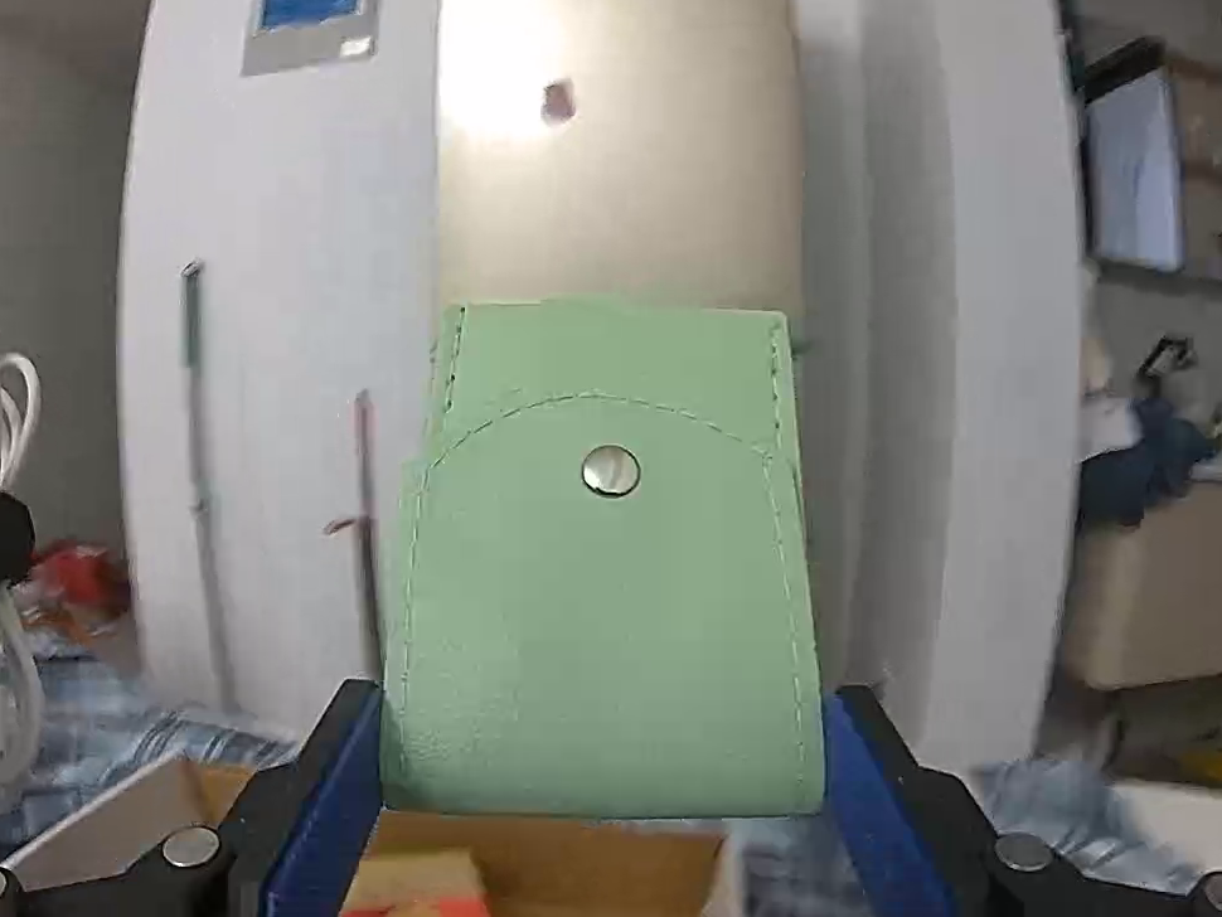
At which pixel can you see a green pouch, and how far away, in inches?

(602, 586), 4.9in

